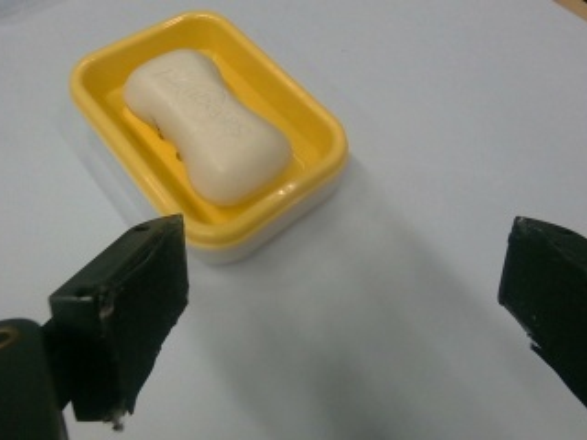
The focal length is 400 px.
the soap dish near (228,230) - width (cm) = 9.2
